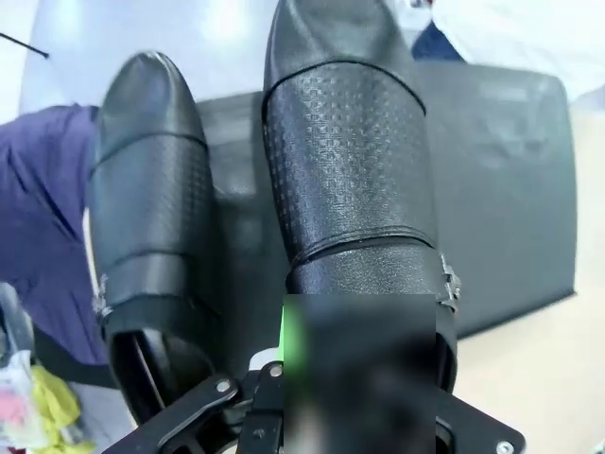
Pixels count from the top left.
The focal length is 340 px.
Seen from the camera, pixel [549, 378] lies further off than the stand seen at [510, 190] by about 0.080 m.
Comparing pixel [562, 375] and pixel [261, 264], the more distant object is pixel [562, 375].
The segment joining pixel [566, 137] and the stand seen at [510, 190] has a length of 0.114 m.
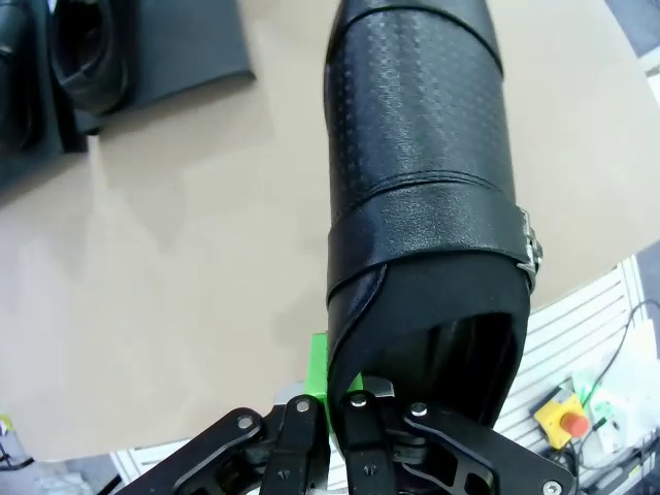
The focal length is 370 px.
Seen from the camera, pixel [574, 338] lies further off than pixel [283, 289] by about 0.145 m.
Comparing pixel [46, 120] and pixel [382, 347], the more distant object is pixel [46, 120].
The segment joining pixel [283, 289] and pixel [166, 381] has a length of 0.182 m.
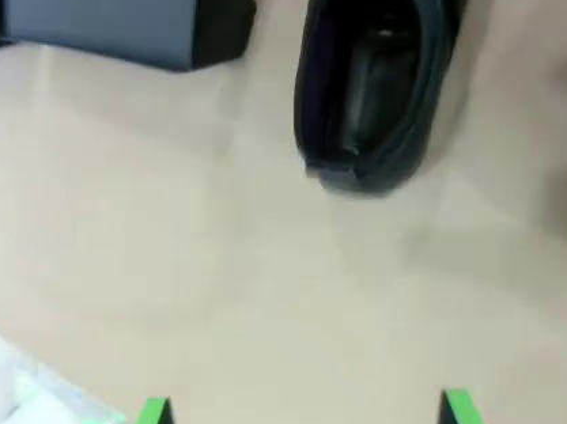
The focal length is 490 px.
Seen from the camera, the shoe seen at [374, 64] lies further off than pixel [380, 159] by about 0.070 m.
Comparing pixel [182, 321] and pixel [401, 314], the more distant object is pixel [182, 321].
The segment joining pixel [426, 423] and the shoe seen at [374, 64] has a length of 0.254 m.
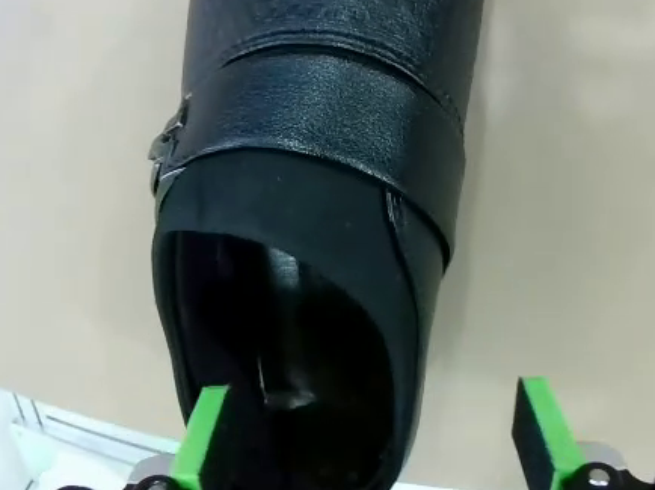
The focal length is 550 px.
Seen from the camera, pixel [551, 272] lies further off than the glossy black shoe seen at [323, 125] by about 0.078 m.
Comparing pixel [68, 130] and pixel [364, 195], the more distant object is pixel [68, 130].
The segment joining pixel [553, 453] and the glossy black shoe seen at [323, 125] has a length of 0.083 m.
